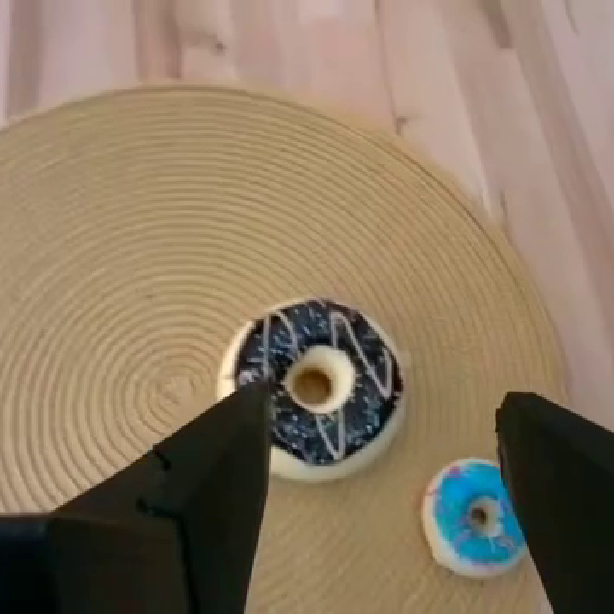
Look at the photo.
Prompt: Is a rightward move in the image the correct choice for getting from the chocolate donut at (314, 384) to the small blue donut at (474, 515)?
Response: Yes.

Prompt: Mirror the photo across its vertical centre line. From the small blue donut at (474, 515), which way is the chocolate donut at (314, 384) now, left or right?
Response: Right.

